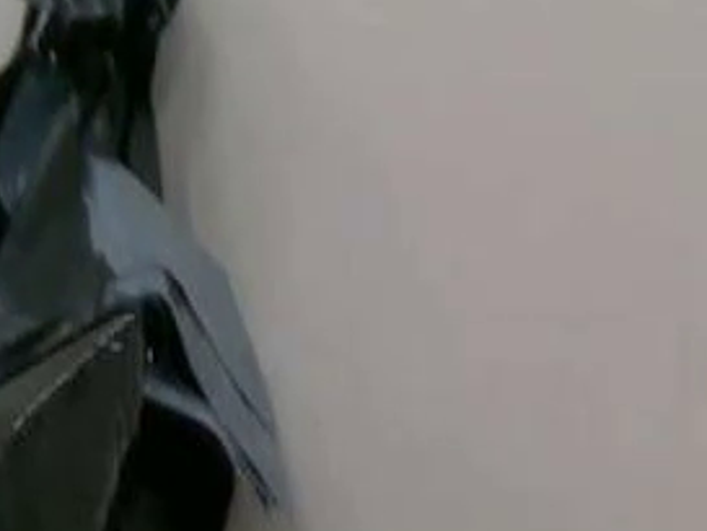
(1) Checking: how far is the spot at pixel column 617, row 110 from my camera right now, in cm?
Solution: 35.0 centimetres
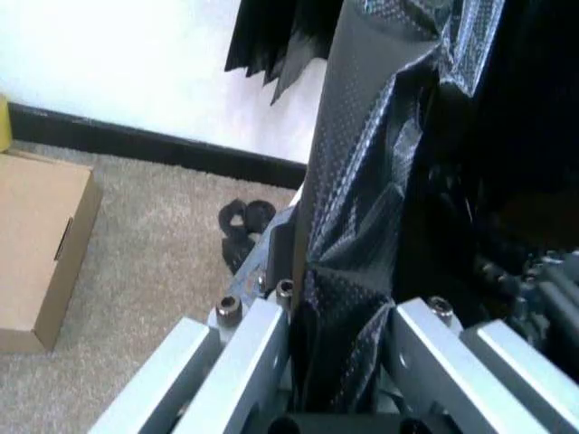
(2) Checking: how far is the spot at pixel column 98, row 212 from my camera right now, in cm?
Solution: 45.8 centimetres
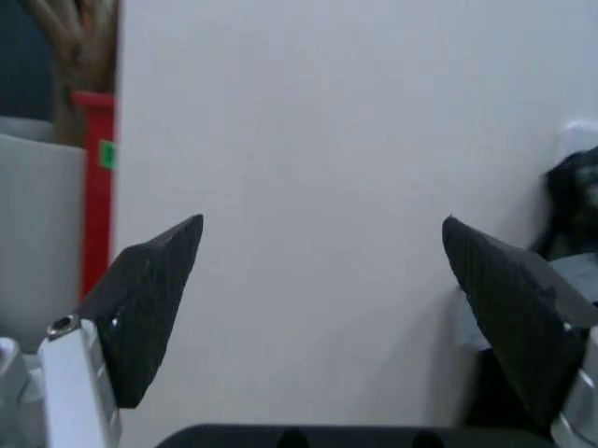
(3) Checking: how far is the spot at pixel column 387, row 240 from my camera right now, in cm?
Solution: 40.8 centimetres
